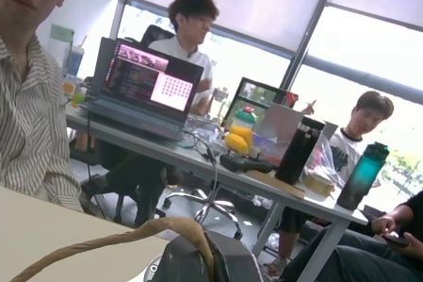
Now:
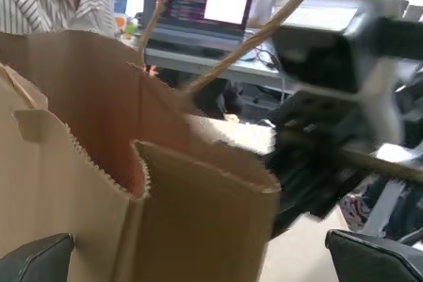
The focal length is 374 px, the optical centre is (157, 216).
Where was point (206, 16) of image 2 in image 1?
[152, 98]
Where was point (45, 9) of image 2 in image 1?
out of view
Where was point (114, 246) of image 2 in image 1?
moved
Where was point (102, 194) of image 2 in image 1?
moved
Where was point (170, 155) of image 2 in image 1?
out of view
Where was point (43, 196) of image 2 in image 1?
out of view
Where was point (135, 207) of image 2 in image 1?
moved
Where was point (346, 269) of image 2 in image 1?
on the gripper
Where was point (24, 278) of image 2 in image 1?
on the gripper
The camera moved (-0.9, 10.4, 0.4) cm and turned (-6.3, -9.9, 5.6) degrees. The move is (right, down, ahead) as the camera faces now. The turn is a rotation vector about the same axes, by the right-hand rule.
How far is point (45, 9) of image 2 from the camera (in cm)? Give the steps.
Same point in image 1: out of view, so can't triangulate
Estimated depth ≈ 84.7 cm
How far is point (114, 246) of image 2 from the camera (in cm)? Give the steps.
Same point in image 1: it moved, so can't triangulate
Estimated depth ≈ 8.9 cm
